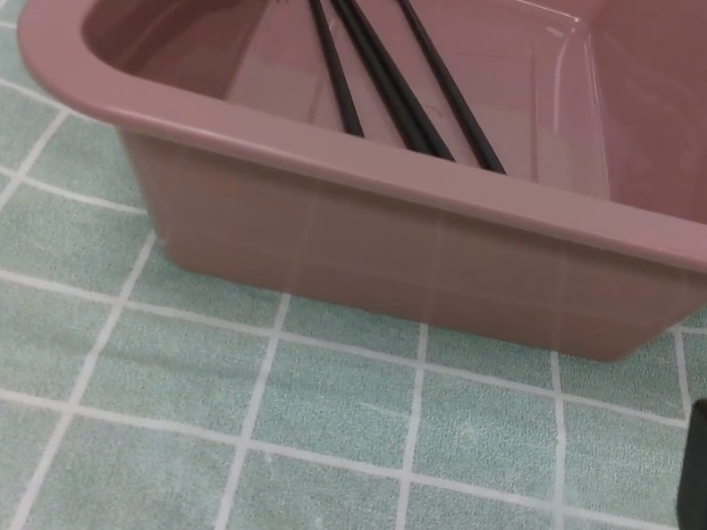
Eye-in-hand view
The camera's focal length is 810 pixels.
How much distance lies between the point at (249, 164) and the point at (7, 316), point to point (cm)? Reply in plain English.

A straight line from the point at (249, 164) to the point at (7, 316) would be 9 centimeters long.

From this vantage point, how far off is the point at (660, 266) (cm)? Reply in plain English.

From the lens, the point at (660, 266) is about 21 centimeters away.

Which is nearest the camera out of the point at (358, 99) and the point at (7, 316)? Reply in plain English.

Of the point at (358, 99) and the point at (7, 316), nearest the camera position is the point at (7, 316).

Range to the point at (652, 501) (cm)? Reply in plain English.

The camera is separated from the point at (652, 501) by 24 centimeters.

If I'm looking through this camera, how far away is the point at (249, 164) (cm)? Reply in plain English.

In camera coordinates, the point at (249, 164) has a depth of 20 centimeters.

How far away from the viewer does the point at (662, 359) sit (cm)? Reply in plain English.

Looking through the camera, the point at (662, 359) is about 28 centimeters away.

